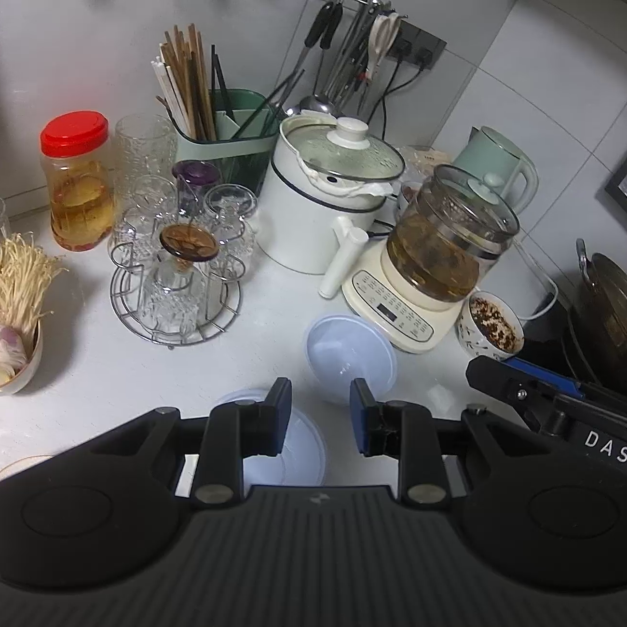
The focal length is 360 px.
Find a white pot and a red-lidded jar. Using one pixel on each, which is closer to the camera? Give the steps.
White pot: at (312, 214), depth ≈ 44.7 cm
Red-lidded jar: at (74, 142), depth ≈ 31.4 cm
Comparison: 31.4 < 44.7
Closer to the camera: red-lidded jar
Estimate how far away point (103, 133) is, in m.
0.343
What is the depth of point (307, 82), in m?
0.526
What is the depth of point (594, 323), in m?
0.505
